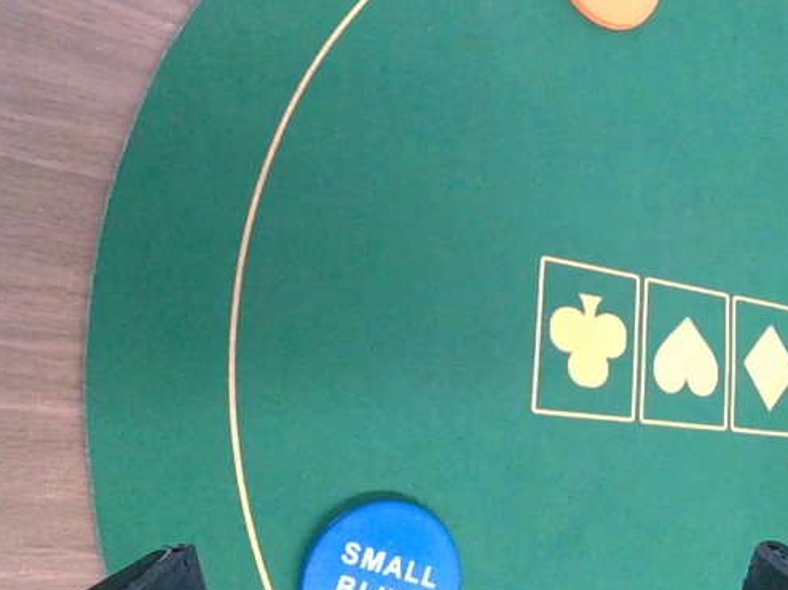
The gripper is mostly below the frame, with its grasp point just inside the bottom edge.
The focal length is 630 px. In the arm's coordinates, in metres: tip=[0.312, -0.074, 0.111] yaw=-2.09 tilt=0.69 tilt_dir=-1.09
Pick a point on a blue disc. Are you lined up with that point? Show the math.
Blue disc: pixel (382, 566)
Spot straight below the gripper: (335, 517)
Error right in the image ≈ 0.014 m
Error up in the image ≈ -0.015 m
Image right, in the arm's axes = (cos(yaw), sin(yaw)) = (cos(-2.09), sin(-2.09)) = (-0.496, -0.868)
Image up, in the arm's axes = (-sin(yaw), cos(yaw)) = (0.868, -0.496)
Move = error right × image right + error up × image up = 0.014 × (-0.496, -0.868) + (-0.015) × (0.868, -0.496) = (-0.020, -0.005) m
Target = tip + move = (0.312, -0.074) + (-0.020, -0.005) = (0.292, -0.079) m
Length of the move = √((-0.020)² + (-0.005)²) = 0.021 m
Lined up (within 0.02 m)? 0.021 ≥ 0.02, so no
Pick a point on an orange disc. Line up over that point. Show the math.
Orange disc: pixel (616, 0)
Spot straight below the gripper: (335, 517)
Error right in the image ≈ 0.106 m
Error up in the image ≈ 0.190 m
Image right, in the arm's axes = (cos(yaw), sin(yaw)) = (cos(-2.09), sin(-2.09)) = (-0.496, -0.868)
Image up, in the arm's axes = (-sin(yaw), cos(yaw)) = (0.868, -0.496)
Move = error right × image right + error up × image up = 0.106 × (-0.496, -0.868) + 0.190 × (0.868, -0.496) = (0.112, -0.186) m
Target = tip + move = (0.312, -0.074) + (0.112, -0.186) = (0.424, -0.260) m
Length of the move = √(0.112² + (-0.186)²) = 0.217 m
Already lined up (within 0.02 m)? 0.217 ≥ 0.02, so no
